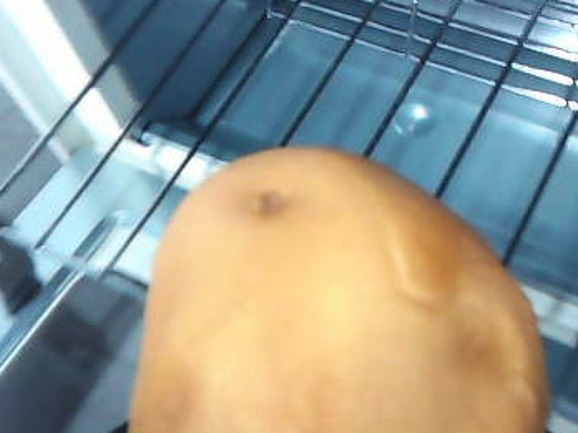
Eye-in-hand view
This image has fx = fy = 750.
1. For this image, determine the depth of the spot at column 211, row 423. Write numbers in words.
Eighty-two millimetres
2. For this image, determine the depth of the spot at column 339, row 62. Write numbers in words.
Two hundred ninety millimetres
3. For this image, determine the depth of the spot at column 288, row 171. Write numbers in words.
Ninety-seven millimetres
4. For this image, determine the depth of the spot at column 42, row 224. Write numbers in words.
Two hundred fifty-seven millimetres
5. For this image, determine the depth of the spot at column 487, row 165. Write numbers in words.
Two hundred sixty-four millimetres
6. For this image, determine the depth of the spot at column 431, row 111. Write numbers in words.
Two hundred seventy-eight millimetres
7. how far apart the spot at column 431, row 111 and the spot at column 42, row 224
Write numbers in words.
One hundred forty-two millimetres
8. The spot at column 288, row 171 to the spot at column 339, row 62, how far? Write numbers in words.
Two hundred one millimetres
